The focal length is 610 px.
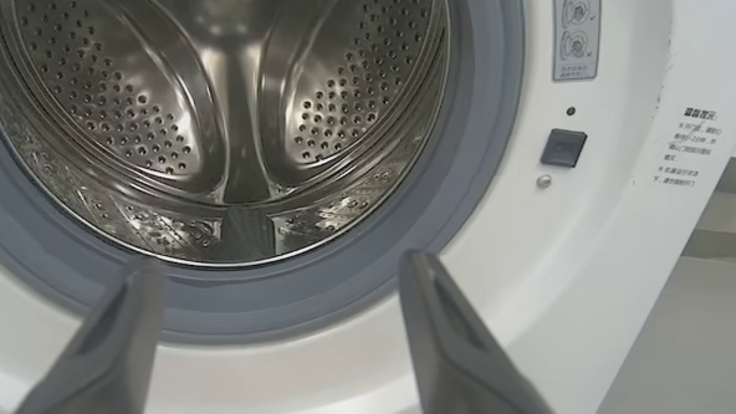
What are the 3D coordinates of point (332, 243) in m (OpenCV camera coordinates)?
(-0.025, 0.026, 0.427)

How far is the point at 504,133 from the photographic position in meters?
0.366

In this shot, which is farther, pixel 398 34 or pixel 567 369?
pixel 398 34

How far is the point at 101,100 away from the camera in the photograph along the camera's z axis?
2.190 ft

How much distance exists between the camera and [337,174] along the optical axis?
744 mm

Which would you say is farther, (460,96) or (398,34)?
(398,34)

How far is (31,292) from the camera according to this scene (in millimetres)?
356

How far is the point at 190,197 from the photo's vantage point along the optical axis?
745 millimetres

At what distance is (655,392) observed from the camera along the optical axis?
1.011 m

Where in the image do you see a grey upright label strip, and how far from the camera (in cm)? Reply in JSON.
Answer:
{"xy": [573, 3], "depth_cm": 34.1}

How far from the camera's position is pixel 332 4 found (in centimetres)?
64.3

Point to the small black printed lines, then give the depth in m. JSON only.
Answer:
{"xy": [688, 144], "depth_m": 0.374}

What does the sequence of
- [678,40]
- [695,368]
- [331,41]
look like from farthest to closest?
[695,368]
[331,41]
[678,40]

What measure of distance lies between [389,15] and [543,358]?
0.395 m

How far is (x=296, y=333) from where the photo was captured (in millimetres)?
408

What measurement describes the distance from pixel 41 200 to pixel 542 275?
34.3 cm

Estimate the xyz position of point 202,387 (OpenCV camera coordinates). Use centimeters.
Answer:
(-11.7, 12.9, 41.5)

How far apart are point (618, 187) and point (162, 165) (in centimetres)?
52.1

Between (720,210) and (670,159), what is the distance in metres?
1.423
